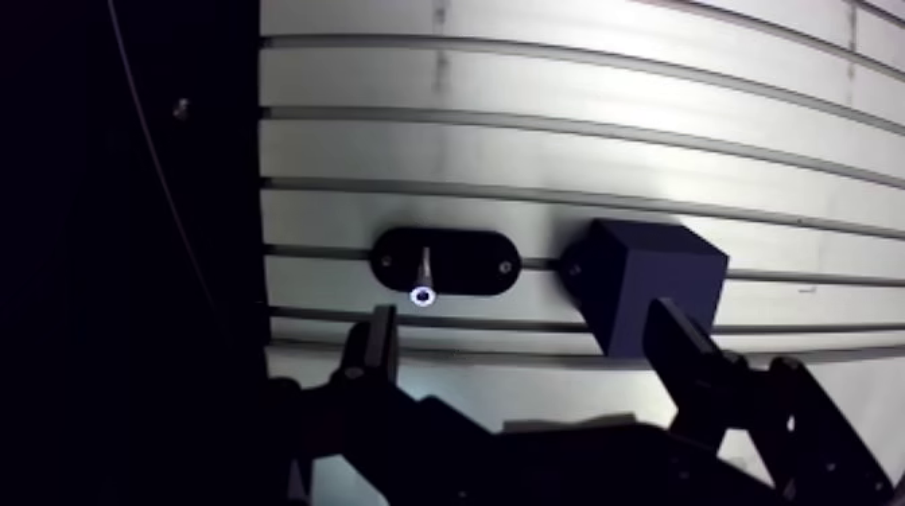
Q: What's the end-to-end length of the black oval holder? Report lengths in inches.
A: approximately 4 inches
Q: Which is closest to the camera between the black oval holder and the dark block?
A: the dark block
Q: Planning a pinch grasp: is the black oval holder narrower than the 0.77 inches finger gap?
A: no
